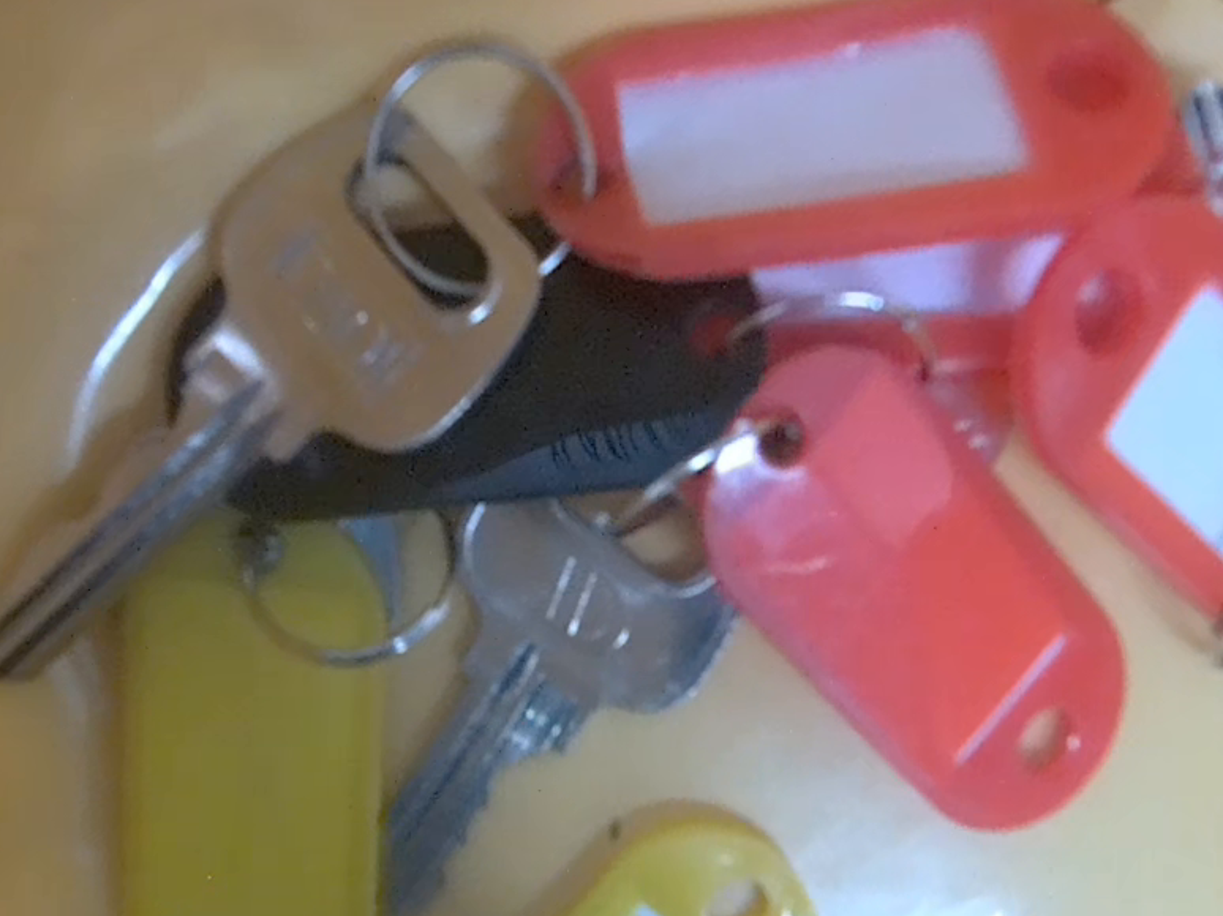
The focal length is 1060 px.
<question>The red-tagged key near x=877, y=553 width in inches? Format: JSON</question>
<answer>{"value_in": 0.9}</answer>
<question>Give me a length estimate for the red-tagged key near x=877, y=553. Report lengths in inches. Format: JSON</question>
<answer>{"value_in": 1.7}</answer>
